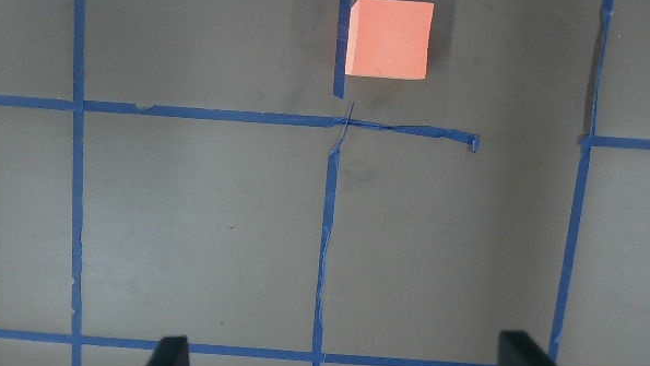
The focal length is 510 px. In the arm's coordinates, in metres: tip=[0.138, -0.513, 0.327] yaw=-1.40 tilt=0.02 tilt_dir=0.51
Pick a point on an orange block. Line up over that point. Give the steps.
Orange block: pixel (389, 30)
Spot straight below the gripper: (320, 194)
Error right in the picture ~ 0.057 m
Error up in the picture ~ 0.142 m
Picture right, in the arm's axes = (cos(yaw), sin(yaw)) = (cos(-1.40), sin(-1.40)) = (0.170, -0.985)
Picture up, in the arm's axes = (-sin(yaw), cos(yaw)) = (0.985, 0.170)
Move = error right * picture right + error up * picture up = 0.057 * (0.170, -0.985) + 0.142 * (0.985, 0.170) = (0.150, -0.032) m
Target = tip + move = (0.138, -0.513) + (0.150, -0.032) = (0.288, -0.545) m
Distance to move = sqrt(0.150**2 + (-0.032)**2) = 0.153 m
Lined up to begin with (within 0.02 m)? 0.153 >= 0.02, so no
